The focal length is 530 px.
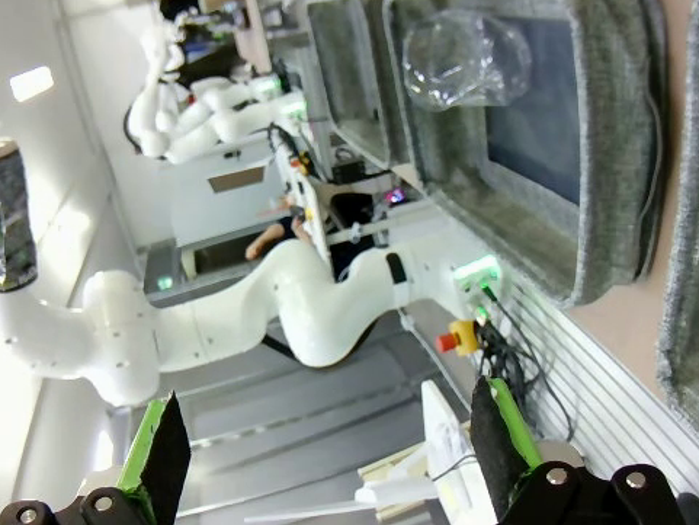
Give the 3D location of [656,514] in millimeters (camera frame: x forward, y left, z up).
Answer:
(83, -60, -48)

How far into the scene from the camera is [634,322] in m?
0.392

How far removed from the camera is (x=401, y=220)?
8.828 ft

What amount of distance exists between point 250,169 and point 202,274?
2.883m

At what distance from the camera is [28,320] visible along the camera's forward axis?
622 mm

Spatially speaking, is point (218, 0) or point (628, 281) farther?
point (218, 0)

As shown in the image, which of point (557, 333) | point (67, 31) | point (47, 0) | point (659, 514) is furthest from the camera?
point (67, 31)

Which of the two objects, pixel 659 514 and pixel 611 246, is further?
pixel 611 246

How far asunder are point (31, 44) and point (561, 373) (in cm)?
492.7

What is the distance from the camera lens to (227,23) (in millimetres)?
2338

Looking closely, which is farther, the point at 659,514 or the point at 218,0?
the point at 218,0

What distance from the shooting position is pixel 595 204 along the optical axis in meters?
0.305

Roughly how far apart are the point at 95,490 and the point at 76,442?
356.6 cm

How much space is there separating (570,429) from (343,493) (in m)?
3.034

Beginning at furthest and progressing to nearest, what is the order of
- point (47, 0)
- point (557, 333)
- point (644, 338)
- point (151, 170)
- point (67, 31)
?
point (151, 170) → point (67, 31) → point (47, 0) → point (557, 333) → point (644, 338)

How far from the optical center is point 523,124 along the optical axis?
0.471 m

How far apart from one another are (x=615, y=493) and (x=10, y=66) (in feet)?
14.929

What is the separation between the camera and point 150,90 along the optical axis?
88.76 inches

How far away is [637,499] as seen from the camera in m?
0.087

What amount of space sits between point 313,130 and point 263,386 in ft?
9.169

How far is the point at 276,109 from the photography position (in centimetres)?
228.7

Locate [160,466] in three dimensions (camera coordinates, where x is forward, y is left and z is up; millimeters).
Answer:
(114, 44, -48)

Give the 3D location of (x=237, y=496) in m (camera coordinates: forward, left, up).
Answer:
(3.506, 0.781, -1.680)
